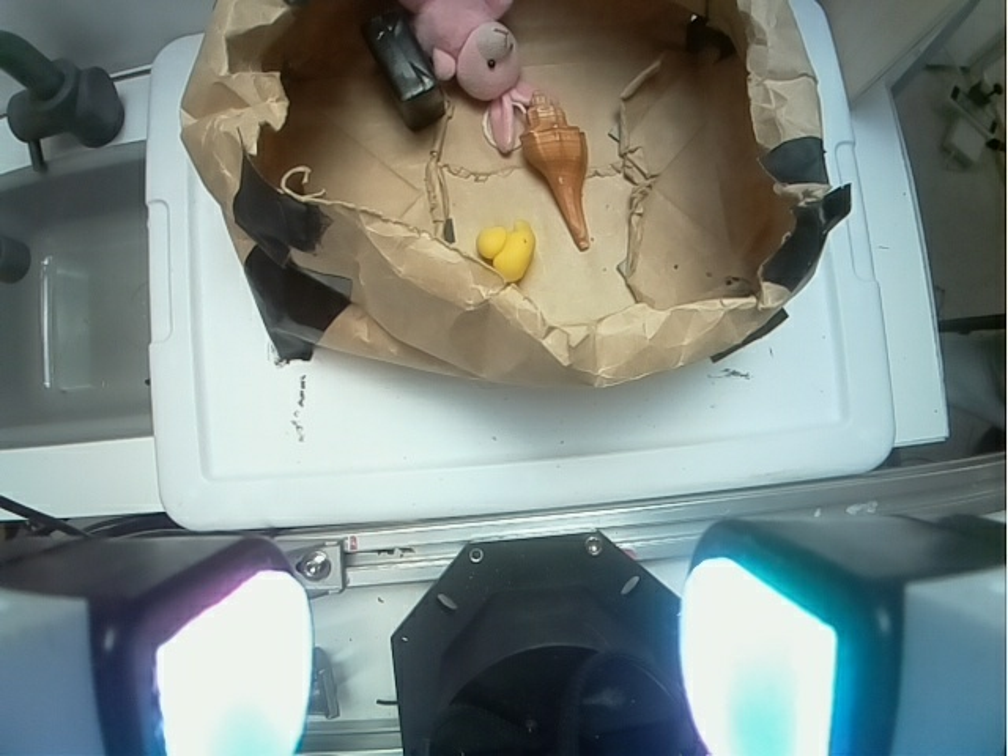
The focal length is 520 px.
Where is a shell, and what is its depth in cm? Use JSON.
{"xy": [555, 145], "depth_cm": 26.8}
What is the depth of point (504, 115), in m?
0.286
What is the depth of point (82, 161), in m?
0.299
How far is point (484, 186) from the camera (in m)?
0.292
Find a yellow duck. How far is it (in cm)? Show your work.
Pixel: (506, 248)
Edges: (491, 227), (530, 264)
Size in the image = √((530 − 491)² + (264 − 227)²) = 54 px
Real size ≈ 2.9 cm
Depth = focal length × real size / size in the image = 520 × 2.9 / 54 = 27.9 cm
